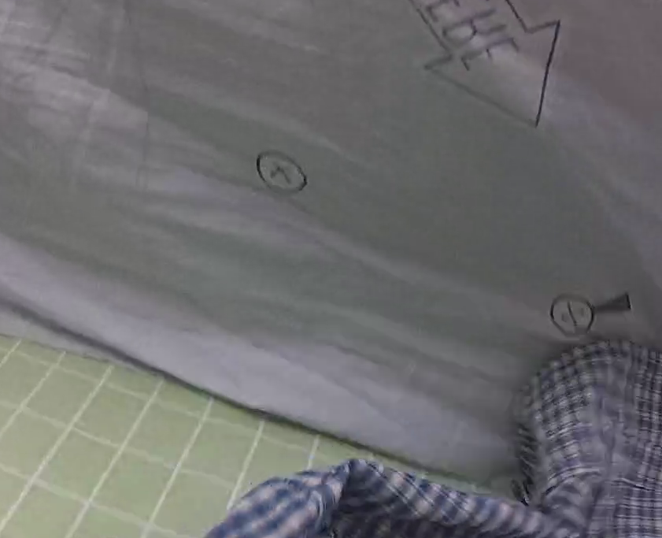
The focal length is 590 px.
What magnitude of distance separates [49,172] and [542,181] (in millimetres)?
286

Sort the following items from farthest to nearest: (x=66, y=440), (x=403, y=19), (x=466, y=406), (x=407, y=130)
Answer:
(x=466, y=406)
(x=66, y=440)
(x=407, y=130)
(x=403, y=19)

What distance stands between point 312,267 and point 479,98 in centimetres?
14.3

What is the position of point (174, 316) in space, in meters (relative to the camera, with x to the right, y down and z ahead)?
(-0.103, 0.030, 0.379)

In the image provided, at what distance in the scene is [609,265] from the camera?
0.27m

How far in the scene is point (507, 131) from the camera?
0.814 ft

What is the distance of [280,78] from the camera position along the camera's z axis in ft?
0.91

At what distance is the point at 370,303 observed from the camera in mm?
344

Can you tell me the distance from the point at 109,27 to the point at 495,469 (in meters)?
0.36

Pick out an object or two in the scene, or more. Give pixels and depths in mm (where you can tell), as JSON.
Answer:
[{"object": "plaid shirt", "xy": [438, 509]}, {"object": "green grid mat", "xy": [45, 441], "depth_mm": 319}]

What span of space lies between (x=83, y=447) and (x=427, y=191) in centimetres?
24.9

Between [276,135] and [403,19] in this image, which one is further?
[276,135]

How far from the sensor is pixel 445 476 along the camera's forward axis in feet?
1.23

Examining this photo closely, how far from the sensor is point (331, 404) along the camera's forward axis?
1.238 ft

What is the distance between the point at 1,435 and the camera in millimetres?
313

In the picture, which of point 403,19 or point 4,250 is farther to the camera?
point 4,250

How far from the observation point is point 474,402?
1.189 feet

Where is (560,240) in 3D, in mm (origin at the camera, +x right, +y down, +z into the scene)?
(112, -18, 274)
